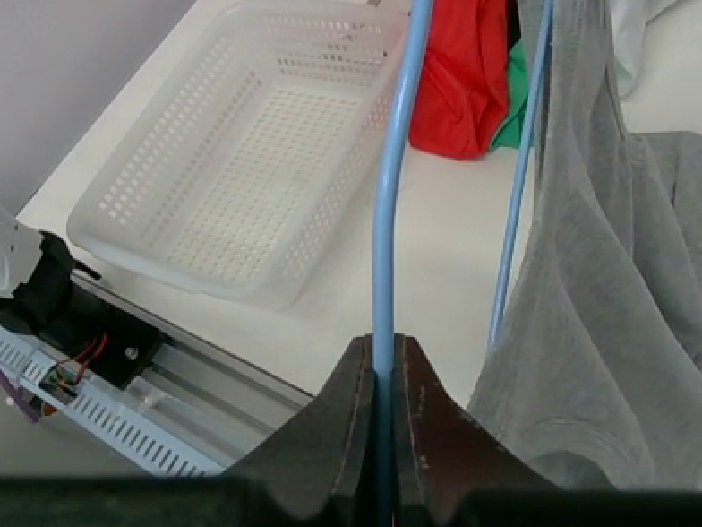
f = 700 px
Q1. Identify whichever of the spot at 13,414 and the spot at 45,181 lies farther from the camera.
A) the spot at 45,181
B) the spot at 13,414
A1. A) the spot at 45,181

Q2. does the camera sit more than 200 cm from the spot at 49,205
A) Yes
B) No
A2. B) No

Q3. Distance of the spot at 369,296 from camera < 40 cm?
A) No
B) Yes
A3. A) No

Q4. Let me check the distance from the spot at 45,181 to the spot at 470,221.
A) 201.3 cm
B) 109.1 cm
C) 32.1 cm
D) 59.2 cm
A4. D) 59.2 cm

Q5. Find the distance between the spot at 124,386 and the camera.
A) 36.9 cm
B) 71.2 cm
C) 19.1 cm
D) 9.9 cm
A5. B) 71.2 cm

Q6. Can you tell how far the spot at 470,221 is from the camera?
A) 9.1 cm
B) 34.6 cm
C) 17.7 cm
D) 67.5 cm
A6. D) 67.5 cm

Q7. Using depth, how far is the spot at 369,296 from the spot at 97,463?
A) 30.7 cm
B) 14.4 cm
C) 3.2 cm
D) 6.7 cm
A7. A) 30.7 cm

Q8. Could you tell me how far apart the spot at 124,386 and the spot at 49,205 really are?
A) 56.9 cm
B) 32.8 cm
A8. B) 32.8 cm

